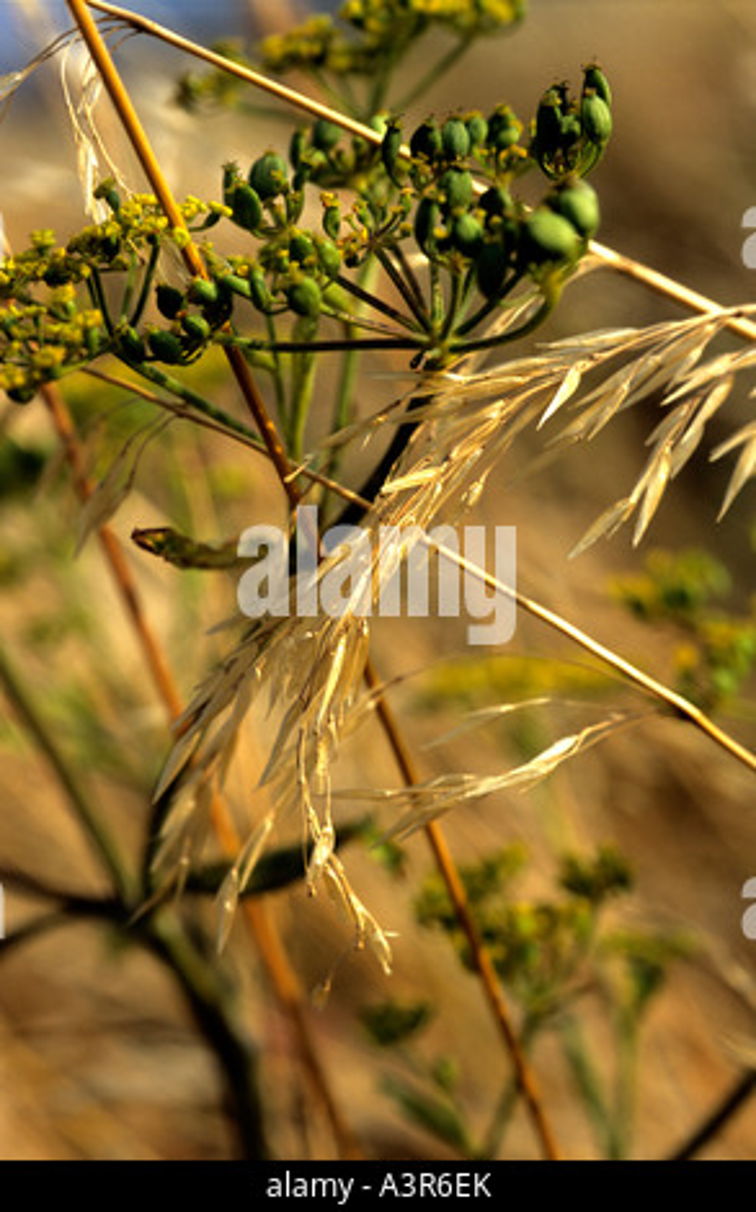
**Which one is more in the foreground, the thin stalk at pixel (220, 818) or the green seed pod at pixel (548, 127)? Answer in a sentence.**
When the thin stalk at pixel (220, 818) and the green seed pod at pixel (548, 127) are compared by distance to the camera, the closer is the green seed pod.

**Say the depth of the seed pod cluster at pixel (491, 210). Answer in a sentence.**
In this image, the depth of the seed pod cluster at pixel (491, 210) is roughly 15.8 cm.

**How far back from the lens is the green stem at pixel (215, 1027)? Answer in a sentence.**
The range from the camera to the green stem at pixel (215, 1027) is 23.6 cm.

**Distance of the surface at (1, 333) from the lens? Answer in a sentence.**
In this image, the depth of the surface at (1, 333) is roughly 16.5 cm.

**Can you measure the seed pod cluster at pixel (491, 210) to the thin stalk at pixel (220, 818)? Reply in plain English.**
Straight-line distance, the seed pod cluster at pixel (491, 210) to the thin stalk at pixel (220, 818): 9.9 cm.

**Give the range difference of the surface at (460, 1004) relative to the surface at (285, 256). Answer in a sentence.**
How much farther the surface at (460, 1004) is than the surface at (285, 256) from the camera: 15.9 cm.

